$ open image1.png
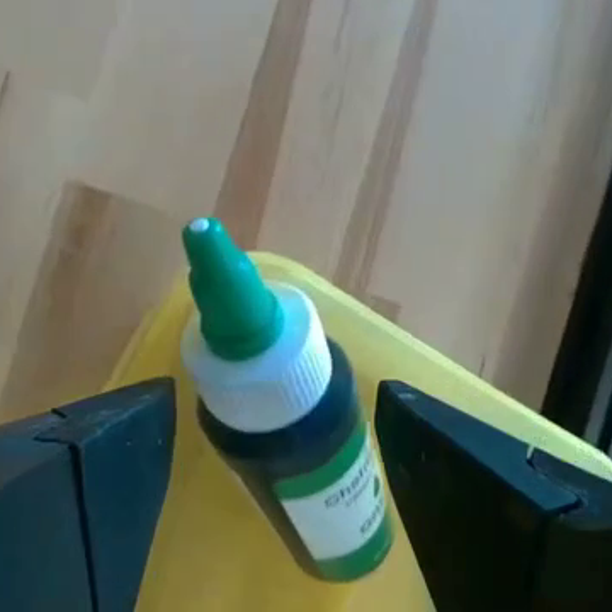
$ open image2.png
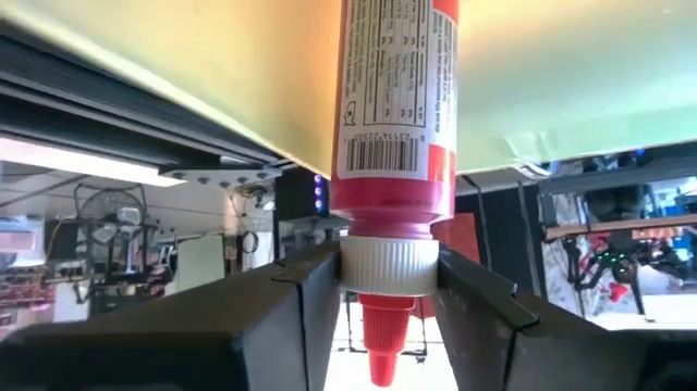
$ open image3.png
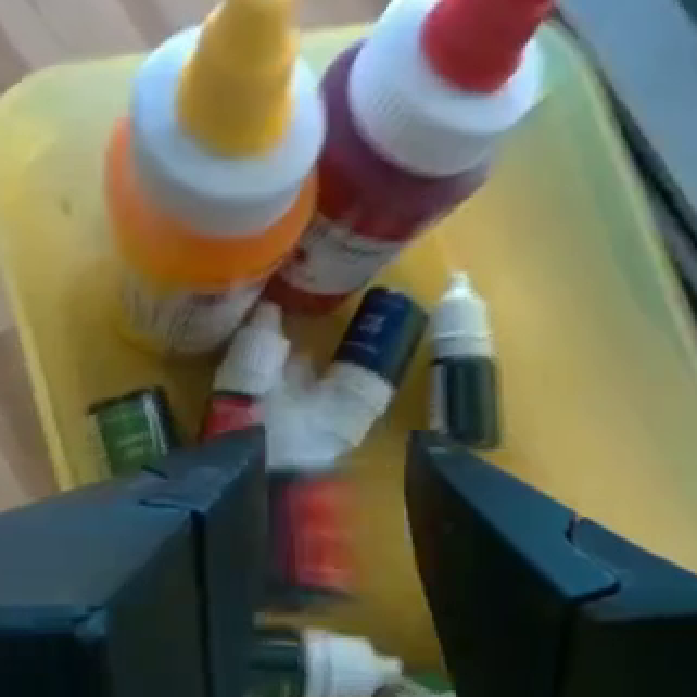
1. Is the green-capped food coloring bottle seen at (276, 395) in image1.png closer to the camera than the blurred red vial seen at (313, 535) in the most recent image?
Yes.
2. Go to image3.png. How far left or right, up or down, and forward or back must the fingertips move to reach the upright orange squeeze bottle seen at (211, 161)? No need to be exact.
1 inch to the left, 2 inches up and 0 inches forward.
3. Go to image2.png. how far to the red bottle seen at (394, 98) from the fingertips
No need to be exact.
2 inches.
